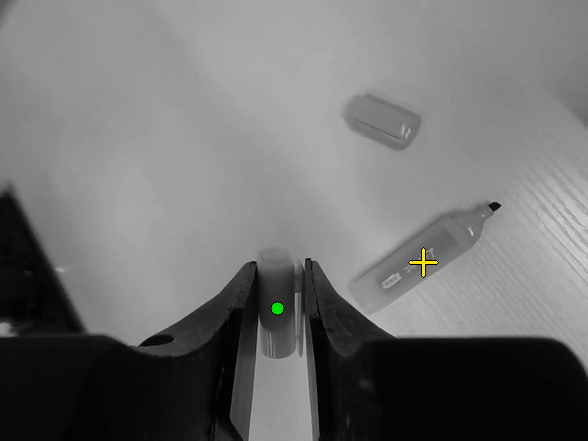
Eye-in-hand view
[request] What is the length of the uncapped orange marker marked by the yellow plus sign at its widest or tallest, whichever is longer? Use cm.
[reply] 10.5
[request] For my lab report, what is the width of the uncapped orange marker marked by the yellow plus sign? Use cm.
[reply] 2.6
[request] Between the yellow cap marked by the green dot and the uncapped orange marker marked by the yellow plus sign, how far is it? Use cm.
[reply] 14.2
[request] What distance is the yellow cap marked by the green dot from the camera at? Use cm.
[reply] 9.9
